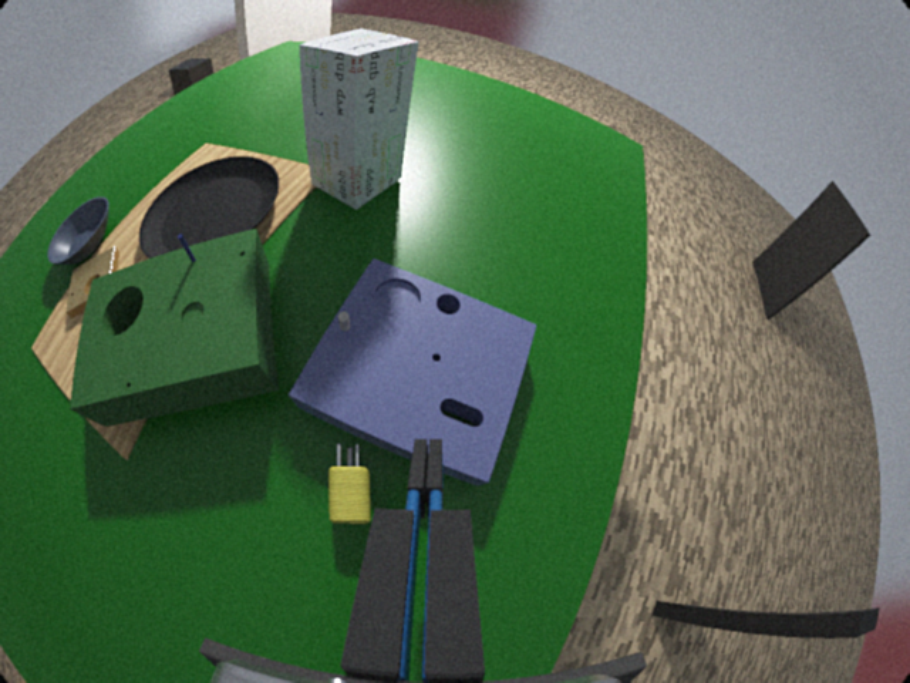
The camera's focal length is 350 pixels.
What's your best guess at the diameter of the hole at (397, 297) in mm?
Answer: 37
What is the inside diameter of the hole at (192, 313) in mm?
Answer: 21
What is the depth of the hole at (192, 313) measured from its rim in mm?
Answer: 3
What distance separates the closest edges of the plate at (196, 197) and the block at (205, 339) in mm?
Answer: 12
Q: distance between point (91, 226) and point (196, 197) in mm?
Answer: 187
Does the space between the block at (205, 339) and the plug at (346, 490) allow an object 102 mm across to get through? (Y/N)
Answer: N
